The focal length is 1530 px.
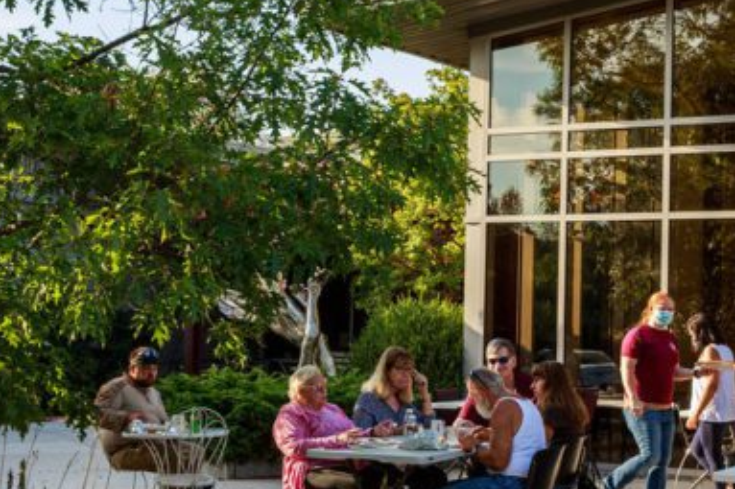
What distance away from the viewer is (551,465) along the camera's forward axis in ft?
28.2

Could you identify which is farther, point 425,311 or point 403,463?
point 425,311

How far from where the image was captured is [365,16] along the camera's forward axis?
7689 millimetres

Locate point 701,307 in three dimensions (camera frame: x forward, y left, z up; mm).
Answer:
(14166, -3128, -593)

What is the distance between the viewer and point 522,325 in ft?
51.0

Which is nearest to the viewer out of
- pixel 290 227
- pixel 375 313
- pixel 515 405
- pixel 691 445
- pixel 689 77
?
pixel 290 227

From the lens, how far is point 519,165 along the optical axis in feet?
51.4

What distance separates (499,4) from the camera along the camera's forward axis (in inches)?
606

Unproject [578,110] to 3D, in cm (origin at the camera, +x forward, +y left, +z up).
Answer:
(1528, -213, 135)

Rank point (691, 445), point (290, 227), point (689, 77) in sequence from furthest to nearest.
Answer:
point (689, 77) > point (691, 445) > point (290, 227)

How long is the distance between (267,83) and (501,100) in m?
8.71

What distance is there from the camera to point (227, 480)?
13594 millimetres

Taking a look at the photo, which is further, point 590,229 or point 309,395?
point 590,229

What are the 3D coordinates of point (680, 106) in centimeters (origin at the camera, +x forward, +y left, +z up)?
(1451, -300, 132)

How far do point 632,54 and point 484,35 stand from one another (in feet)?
5.77

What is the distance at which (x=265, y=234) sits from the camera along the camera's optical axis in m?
7.12

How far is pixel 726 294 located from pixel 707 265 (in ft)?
1.11

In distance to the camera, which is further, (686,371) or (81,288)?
(686,371)

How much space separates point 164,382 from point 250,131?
835 centimetres

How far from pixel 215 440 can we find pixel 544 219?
14.6 ft

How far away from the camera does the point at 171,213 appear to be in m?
6.53

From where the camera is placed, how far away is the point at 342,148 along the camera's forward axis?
296 inches

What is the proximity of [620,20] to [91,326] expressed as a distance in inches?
360
